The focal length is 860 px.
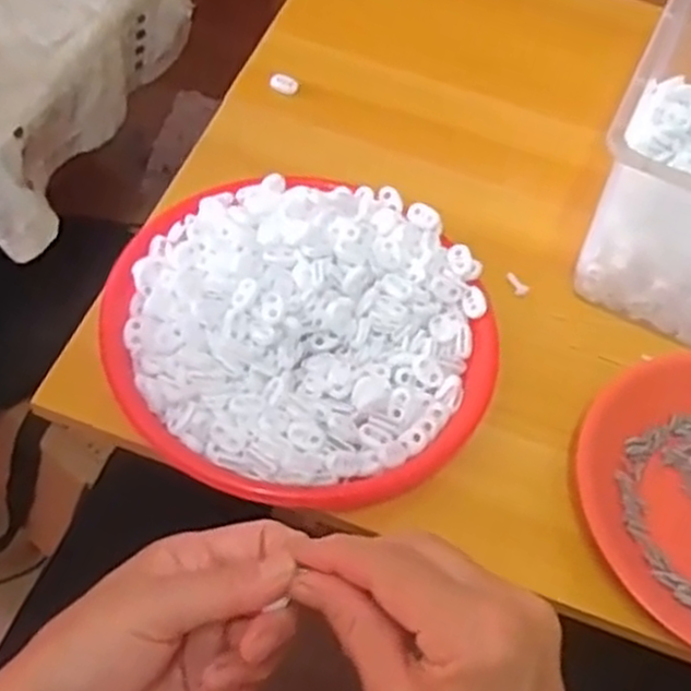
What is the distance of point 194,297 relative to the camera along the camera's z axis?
0.522m

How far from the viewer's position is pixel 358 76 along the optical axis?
2.451 ft

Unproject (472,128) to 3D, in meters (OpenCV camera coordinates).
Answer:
(0.116, -0.201, 0.799)

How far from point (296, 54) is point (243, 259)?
0.858 feet

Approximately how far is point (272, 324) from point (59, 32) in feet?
1.096

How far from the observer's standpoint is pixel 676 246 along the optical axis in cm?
57.1

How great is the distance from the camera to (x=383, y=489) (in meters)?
0.495

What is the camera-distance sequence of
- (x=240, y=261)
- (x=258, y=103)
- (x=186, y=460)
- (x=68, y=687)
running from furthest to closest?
(x=258, y=103)
(x=240, y=261)
(x=186, y=460)
(x=68, y=687)

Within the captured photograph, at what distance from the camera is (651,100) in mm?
680

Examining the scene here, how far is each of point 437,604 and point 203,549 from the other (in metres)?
0.114

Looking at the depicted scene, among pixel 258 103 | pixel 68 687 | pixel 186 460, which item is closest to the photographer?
pixel 68 687

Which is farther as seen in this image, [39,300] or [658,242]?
[39,300]

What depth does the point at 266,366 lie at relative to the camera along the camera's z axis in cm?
51.4

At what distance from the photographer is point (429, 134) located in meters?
0.785

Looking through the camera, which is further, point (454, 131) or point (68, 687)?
point (454, 131)

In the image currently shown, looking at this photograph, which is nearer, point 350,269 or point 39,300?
point 350,269

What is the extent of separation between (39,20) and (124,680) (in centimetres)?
56.0

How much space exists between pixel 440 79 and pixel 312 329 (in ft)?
1.180

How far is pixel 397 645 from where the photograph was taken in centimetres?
30.3

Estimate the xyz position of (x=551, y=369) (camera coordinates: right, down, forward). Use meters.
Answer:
(0.135, 0.015, 0.574)

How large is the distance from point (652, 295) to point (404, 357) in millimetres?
171

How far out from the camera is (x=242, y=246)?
0.535m

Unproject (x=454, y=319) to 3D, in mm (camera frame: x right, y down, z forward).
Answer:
(69, -17, 554)
